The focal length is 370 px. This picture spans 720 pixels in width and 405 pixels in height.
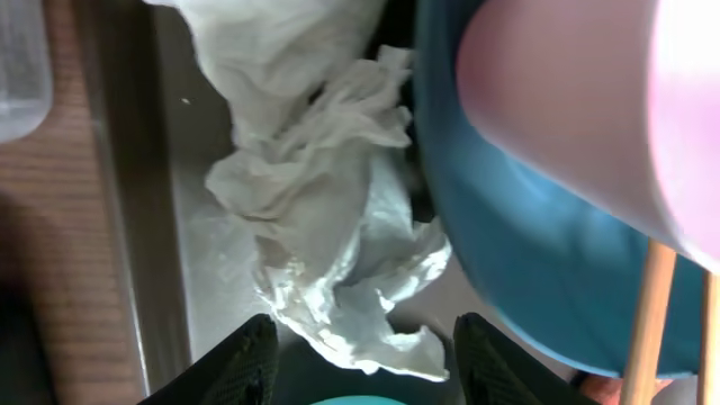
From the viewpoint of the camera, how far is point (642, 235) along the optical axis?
154 mm

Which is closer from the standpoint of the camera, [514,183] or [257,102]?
[257,102]

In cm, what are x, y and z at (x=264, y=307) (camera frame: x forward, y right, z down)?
(14.2, -3.8, 4.0)

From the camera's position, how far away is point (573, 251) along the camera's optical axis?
152 millimetres

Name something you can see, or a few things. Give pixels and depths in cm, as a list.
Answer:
- dark-blue plate (529, 259): 14.1 cm
- tissue (326, 225): 10.3 cm
- pinkish-white cup (574, 101): 6.1 cm

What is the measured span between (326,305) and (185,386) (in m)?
0.051

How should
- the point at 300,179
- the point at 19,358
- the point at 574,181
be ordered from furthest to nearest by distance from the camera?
the point at 19,358, the point at 300,179, the point at 574,181

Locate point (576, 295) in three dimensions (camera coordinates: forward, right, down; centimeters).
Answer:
(14.0, 8.3, 3.6)

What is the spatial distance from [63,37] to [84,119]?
2.3 cm

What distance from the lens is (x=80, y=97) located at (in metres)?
0.111

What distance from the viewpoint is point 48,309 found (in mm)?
129

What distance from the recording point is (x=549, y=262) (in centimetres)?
14.6

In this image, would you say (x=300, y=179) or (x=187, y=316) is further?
(x=187, y=316)

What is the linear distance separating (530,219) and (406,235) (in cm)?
6.0

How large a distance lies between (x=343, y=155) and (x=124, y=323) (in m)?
0.107

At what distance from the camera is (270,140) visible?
4.27 inches

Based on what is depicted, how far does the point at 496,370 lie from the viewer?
66 millimetres

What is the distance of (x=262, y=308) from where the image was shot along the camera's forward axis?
0.464 ft
